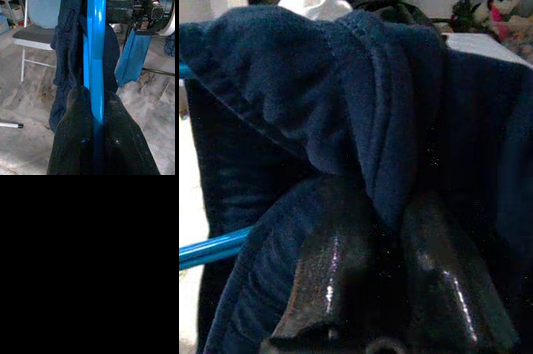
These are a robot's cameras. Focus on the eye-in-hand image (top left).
From where the picture was taken, the surface at <138, 107> is about 110.2 cm away.
The surface at <146, 102> is at a depth of 113.3 cm.
From the lens, the blue bar at pixel <96, 69> is about 7.4 cm away.
The surface at <33, 91> and the surface at <34, 156> differ in depth, and the closer of them is the surface at <34, 156>.
Along the camera's viewing axis, the surface at <38, 23> is 106.5 cm out.
As for the surface at <134, 98> and the surface at <162, 153>, the farther away is the surface at <134, 98>.
The distance of the surface at <38, 23> from the blue bar at pixel <96, 69> is about 115.3 cm.
